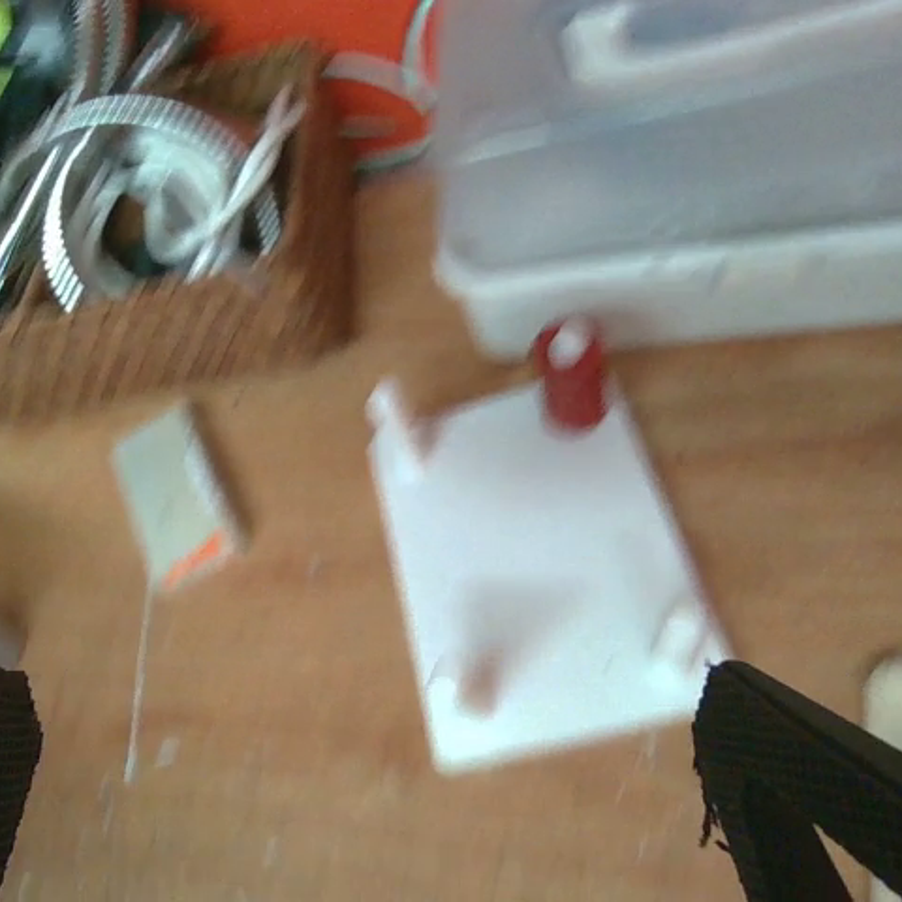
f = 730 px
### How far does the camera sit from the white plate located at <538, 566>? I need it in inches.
12.4 inches

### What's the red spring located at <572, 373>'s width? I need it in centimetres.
2.7 centimetres

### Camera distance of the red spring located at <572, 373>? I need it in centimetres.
30.3 centimetres

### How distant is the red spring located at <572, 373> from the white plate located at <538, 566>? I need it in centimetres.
8.4 centimetres

